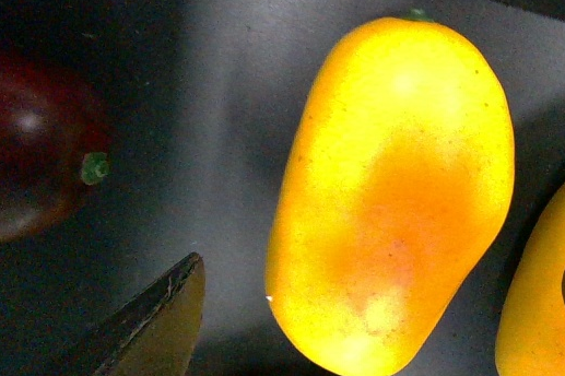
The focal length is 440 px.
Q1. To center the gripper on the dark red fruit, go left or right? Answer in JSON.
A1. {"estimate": "left"}

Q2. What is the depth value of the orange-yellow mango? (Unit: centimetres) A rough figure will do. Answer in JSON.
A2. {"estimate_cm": 11}

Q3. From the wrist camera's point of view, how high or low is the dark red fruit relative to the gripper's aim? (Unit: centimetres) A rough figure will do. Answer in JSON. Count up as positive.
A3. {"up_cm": 2}

